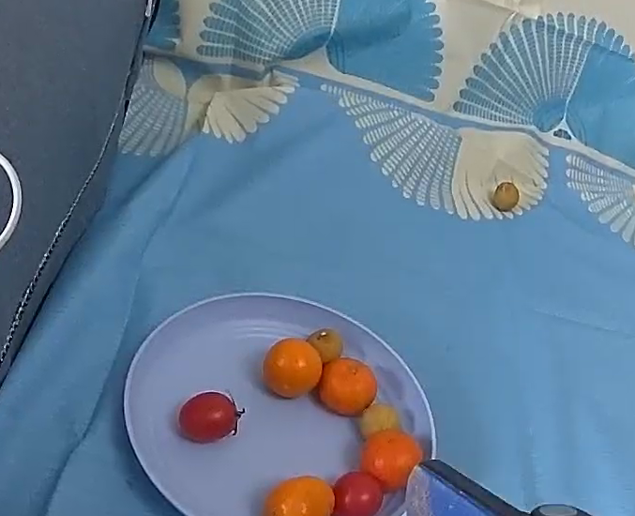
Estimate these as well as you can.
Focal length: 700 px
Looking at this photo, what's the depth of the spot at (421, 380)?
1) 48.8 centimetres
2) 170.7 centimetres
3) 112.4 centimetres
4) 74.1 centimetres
1) 48.8 centimetres
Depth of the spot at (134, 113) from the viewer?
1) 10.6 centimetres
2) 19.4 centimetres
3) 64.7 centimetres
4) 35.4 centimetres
3) 64.7 centimetres
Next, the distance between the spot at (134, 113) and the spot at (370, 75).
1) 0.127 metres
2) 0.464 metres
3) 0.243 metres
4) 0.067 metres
3) 0.243 metres
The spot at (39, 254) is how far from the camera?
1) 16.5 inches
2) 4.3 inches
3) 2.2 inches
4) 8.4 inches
1) 16.5 inches
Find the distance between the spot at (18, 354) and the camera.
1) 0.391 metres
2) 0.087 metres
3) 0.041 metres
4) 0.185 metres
1) 0.391 metres
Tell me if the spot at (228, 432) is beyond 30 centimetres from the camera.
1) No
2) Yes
2) Yes
